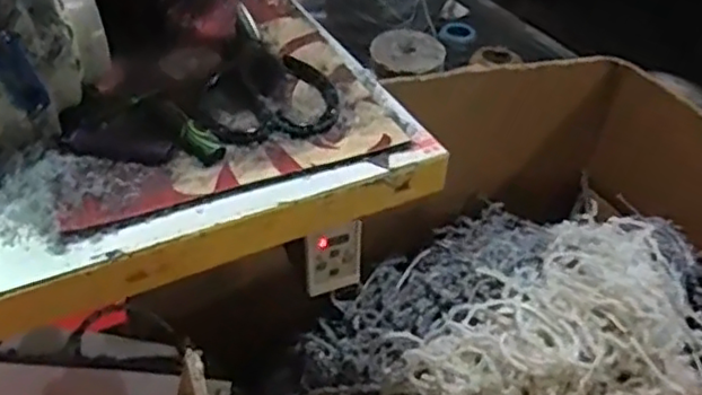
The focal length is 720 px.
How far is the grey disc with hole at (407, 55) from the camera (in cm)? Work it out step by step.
Opposite edges: (369, 54), (445, 48)
Physical span ≈ 11.1 cm
Span in pixels = √((445 - 369)² + (54 - 48)²) = 76 px
Distance = focal length × physical span / span in pixels = 720 × 11.1 / 76 = 105.2 cm
